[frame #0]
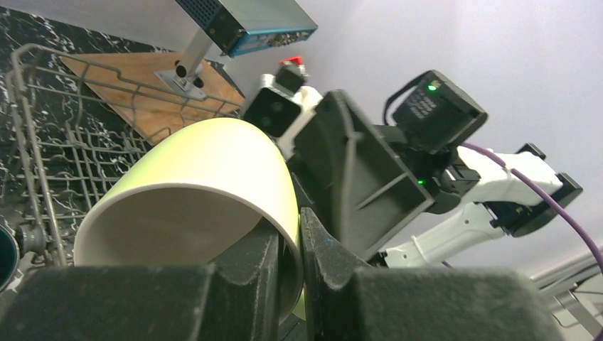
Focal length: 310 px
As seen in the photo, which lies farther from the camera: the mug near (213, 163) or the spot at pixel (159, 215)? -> The spot at pixel (159, 215)
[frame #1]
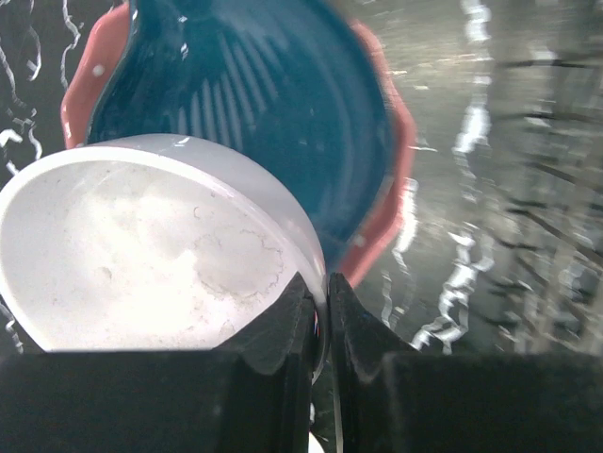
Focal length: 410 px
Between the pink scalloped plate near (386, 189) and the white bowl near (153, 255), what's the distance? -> 13.3 cm
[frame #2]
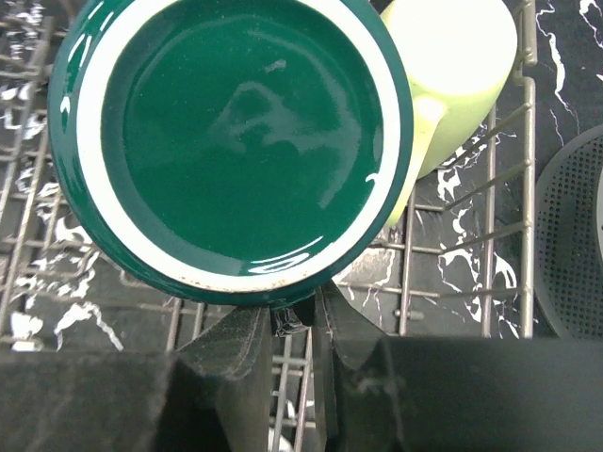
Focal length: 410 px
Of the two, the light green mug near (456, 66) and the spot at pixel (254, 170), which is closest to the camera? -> The spot at pixel (254, 170)
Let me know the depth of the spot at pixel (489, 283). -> 21.4 cm
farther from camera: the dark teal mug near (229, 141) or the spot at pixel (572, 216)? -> The spot at pixel (572, 216)
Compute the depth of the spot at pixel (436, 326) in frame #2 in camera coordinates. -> 26.2 cm
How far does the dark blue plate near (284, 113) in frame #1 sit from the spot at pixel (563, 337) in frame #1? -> 24.5 cm
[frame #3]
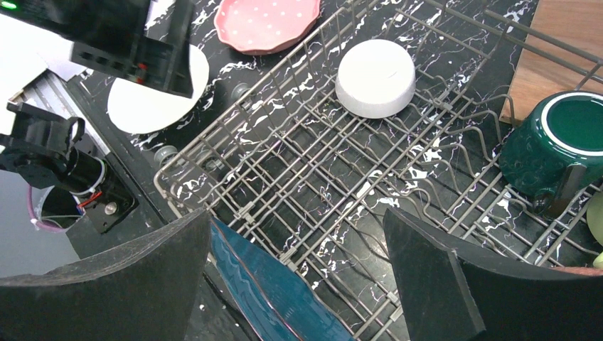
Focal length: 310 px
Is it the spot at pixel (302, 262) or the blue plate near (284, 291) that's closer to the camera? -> The blue plate near (284, 291)
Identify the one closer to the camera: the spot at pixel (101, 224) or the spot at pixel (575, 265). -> The spot at pixel (575, 265)
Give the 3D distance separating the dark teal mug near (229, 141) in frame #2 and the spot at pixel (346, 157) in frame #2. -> 3.0 cm
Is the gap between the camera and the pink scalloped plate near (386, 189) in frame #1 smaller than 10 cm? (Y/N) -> N
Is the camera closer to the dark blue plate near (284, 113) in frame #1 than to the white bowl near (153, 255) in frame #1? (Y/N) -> N
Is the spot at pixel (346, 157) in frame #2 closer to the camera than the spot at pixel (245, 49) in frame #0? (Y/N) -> Y
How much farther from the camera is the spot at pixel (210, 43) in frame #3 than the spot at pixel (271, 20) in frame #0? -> 8.2 cm
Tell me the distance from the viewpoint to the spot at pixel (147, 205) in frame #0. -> 13.4 cm
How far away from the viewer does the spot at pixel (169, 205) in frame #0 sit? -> 14.3 cm
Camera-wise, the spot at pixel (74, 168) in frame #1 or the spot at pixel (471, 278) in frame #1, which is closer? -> The spot at pixel (74, 168) in frame #1
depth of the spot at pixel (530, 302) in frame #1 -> 26.7 cm
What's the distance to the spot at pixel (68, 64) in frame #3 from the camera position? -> 64.8 cm
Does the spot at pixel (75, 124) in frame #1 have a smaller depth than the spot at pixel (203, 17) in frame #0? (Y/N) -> Y
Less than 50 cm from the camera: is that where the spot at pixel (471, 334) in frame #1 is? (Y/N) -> Y
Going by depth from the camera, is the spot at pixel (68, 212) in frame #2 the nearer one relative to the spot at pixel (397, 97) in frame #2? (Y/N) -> N
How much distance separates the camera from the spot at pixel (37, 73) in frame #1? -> 25.0 cm
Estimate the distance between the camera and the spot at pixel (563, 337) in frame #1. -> 27.3 cm
